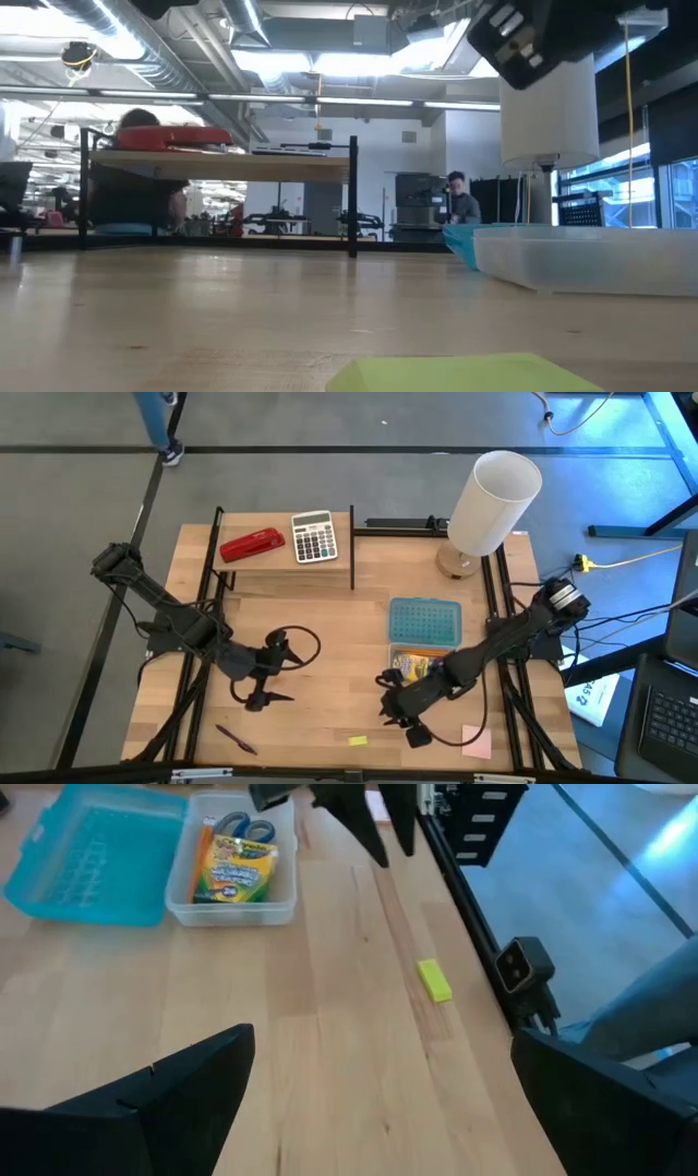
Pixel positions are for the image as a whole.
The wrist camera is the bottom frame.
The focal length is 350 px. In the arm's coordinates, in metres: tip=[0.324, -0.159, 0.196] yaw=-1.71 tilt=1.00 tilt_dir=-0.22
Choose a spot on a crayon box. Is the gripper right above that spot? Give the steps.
Crayon box: at (232, 873)
Going straight down, the gripper lands at: (335, 1164)
Error right in the image ≈ -0.123 m
Error up in the image ≈ 0.273 m
Image right, in the arm's axes = (cos(yaw), sin(yaw)) = (cos(-1.71), sin(-1.71)) = (-0.139, -0.990)
Image up, in the arm's axes = (-sin(yaw), cos(yaw)) = (0.990, -0.139)
Move = error right · image right + error up · image up = -0.123 · (-0.139, -0.990) + 0.273 · (0.990, -0.139) = (0.287, 0.084) m
Target = tip + move = (0.324, -0.159) + (0.287, 0.084) = (0.611, -0.075) m
Length of the move = √(0.287² + 0.084²) = 0.299 m
Lined up (within 0.02 m)? 0.299 ≥ 0.02, so no
